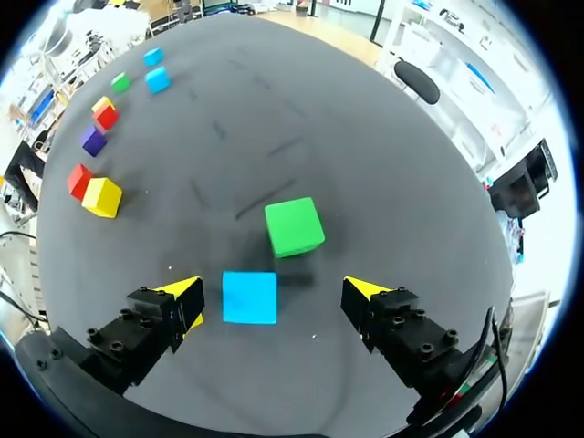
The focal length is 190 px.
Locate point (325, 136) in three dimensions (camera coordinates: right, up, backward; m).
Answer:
(0.044, 0.074, -0.174)

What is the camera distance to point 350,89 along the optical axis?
8.19 inches

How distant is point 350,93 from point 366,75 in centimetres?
8.5

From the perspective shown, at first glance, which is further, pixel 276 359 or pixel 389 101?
pixel 389 101

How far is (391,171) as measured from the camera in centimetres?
16.5

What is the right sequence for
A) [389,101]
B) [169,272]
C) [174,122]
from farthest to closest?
[389,101] → [174,122] → [169,272]

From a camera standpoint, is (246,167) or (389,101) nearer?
(246,167)

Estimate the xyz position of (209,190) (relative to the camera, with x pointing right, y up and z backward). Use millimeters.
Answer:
(-58, 18, -151)

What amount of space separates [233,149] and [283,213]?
0.089m

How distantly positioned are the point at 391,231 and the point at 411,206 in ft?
0.130

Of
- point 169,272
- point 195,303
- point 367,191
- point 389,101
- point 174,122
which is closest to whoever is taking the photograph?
point 195,303

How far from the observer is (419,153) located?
0.581ft

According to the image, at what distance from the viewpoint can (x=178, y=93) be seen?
19.9cm

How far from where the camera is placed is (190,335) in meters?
0.111

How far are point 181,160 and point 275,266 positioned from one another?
0.129 meters

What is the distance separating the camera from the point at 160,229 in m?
0.138

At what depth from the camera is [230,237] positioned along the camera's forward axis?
13.8 centimetres

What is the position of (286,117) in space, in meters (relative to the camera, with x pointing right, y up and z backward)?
(0.008, 0.098, -0.181)

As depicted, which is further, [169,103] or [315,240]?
[169,103]

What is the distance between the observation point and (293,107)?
188 mm

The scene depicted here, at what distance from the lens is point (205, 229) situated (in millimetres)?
140

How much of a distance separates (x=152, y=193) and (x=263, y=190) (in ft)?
0.336

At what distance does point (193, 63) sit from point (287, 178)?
28.3 centimetres
